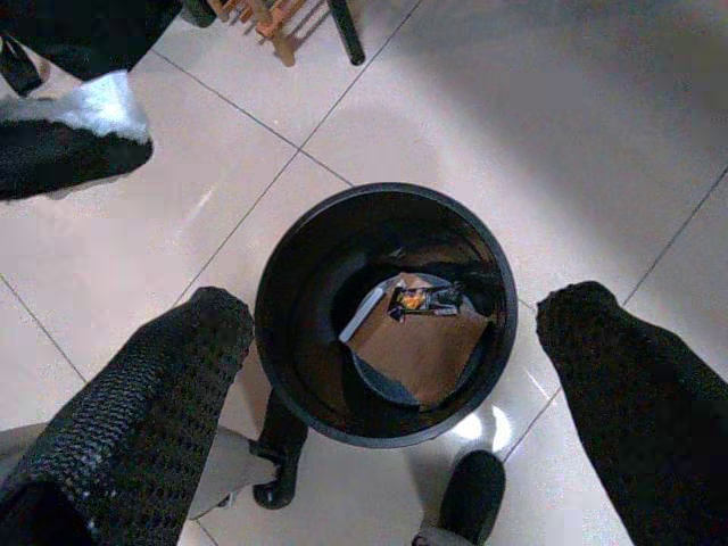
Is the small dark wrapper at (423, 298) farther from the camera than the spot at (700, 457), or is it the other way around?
That's the small dark wrapper at (423, 298).
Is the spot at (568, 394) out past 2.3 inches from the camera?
yes
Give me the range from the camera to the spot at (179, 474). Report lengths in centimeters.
7.1 centimeters, roughly.
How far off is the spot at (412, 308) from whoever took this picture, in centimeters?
Maybe 60.3 centimeters.
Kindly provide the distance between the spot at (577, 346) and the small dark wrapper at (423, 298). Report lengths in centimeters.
roughly 51.7 centimeters
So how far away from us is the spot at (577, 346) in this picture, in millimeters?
89 millimeters.
